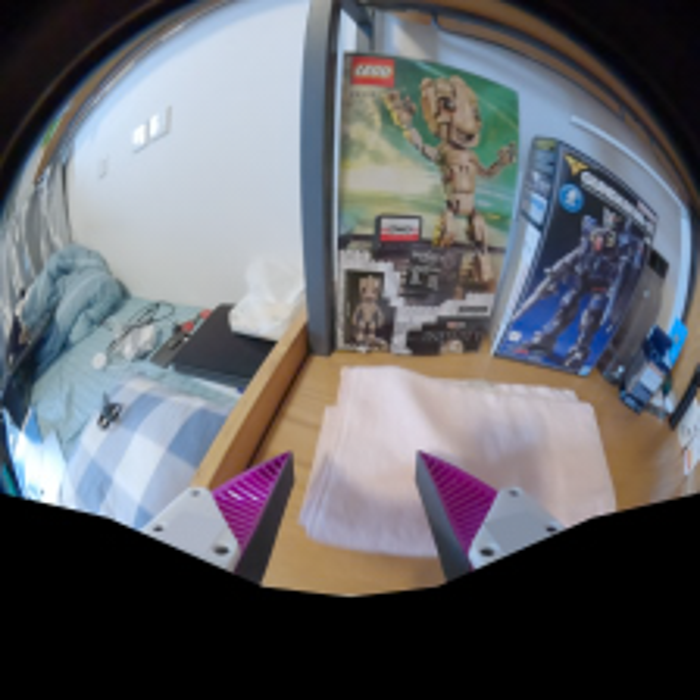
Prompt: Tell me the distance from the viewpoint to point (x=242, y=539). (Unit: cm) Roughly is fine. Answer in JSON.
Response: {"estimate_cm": 7}

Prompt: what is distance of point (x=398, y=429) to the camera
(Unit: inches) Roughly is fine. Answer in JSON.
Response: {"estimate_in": 10}

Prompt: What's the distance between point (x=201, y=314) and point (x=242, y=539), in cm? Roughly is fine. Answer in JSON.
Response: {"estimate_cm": 71}

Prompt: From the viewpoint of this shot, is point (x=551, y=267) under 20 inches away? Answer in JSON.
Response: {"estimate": true}

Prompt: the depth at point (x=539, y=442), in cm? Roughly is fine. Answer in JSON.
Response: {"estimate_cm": 23}

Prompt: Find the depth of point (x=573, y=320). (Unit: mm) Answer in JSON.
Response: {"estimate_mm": 267}

